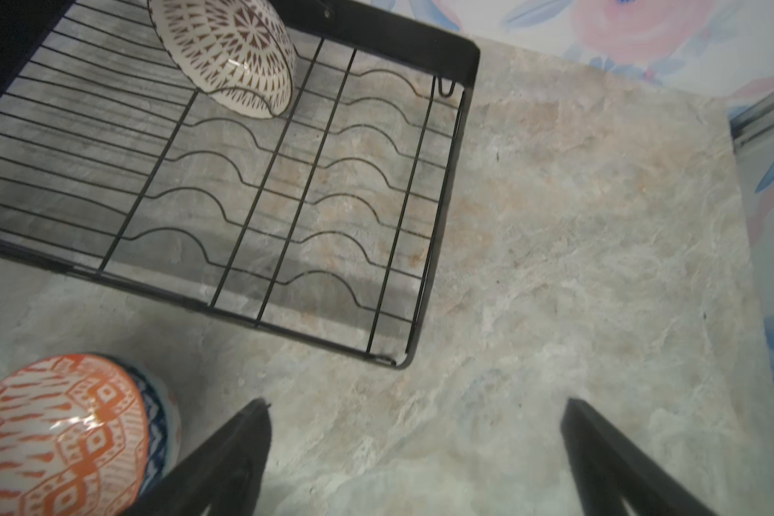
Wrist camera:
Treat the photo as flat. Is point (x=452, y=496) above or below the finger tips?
Point (x=452, y=496) appears below the finger tips in the photo.
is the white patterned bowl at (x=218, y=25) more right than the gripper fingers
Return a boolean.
False
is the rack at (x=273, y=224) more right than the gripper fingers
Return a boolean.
False
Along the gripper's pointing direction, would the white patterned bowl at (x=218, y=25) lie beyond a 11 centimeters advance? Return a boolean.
True
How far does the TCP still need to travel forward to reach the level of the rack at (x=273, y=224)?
The gripper's remaining advance to be level with the rack at (x=273, y=224) is 20.3 centimeters.
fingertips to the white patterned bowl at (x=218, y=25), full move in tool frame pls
The fingertips will meet the white patterned bowl at (x=218, y=25) after a gripper-frame move of 18.1 centimeters to the left, 12.4 centimeters up and 25.7 centimeters forward.
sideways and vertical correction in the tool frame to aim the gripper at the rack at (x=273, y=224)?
To center the rack at (x=273, y=224) on the tool axis, the gripper moves 14.1 centimeters to the left and 3.0 centimeters down.
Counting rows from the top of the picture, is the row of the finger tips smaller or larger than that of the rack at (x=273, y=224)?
The row number is larger for the finger tips.
